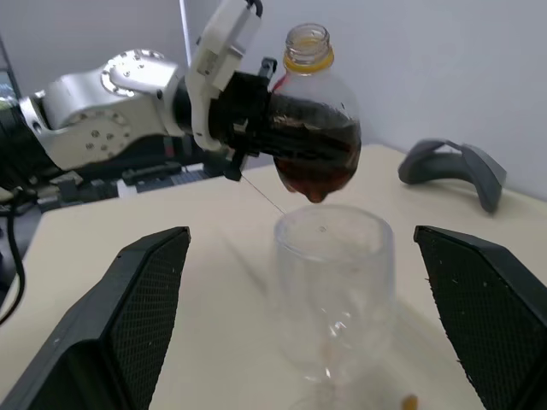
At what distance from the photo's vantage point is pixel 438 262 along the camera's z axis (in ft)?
0.30

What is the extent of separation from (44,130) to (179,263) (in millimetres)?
231

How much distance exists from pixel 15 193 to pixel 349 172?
278 millimetres

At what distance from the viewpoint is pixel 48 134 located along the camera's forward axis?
0.840 feet

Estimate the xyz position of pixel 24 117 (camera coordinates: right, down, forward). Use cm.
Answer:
(-18.8, -6.7, 25.6)

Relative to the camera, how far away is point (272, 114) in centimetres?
24.8

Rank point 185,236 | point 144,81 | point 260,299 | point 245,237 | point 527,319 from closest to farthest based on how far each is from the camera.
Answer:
point 527,319
point 185,236
point 144,81
point 260,299
point 245,237

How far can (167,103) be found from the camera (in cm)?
25.8

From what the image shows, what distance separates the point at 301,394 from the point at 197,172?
0.86m

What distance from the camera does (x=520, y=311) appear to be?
61 mm

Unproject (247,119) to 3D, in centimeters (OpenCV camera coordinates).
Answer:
(-1.6, -6.2, 24.4)

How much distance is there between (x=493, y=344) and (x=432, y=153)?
0.58 m

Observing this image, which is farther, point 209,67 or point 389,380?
point 389,380

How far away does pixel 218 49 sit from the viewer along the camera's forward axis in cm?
19.6

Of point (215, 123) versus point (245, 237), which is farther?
point (245, 237)

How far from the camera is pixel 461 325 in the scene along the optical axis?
7.9 centimetres

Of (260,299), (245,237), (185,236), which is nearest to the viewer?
(185,236)

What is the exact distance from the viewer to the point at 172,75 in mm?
259

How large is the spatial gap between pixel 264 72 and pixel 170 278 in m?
0.22

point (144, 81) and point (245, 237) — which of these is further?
point (245, 237)

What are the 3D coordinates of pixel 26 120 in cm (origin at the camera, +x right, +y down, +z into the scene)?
(-18.4, -6.5, 25.4)

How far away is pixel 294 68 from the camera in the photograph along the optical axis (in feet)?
0.77

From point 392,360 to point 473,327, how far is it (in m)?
0.26
